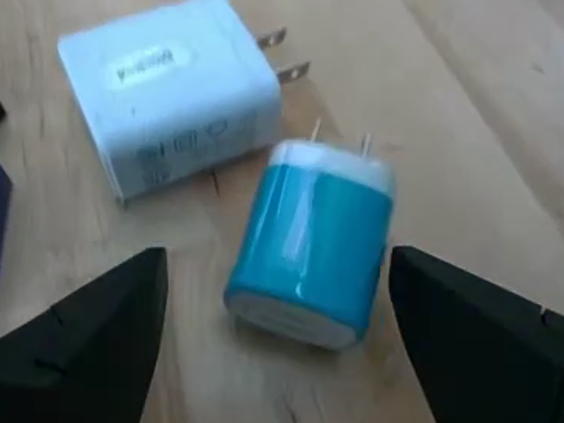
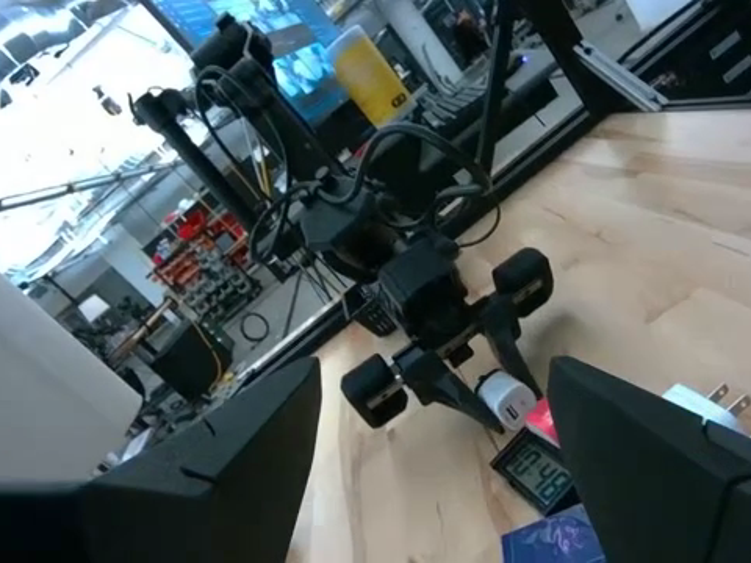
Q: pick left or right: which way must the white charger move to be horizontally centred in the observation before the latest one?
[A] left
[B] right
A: B
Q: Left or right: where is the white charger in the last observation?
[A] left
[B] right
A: B
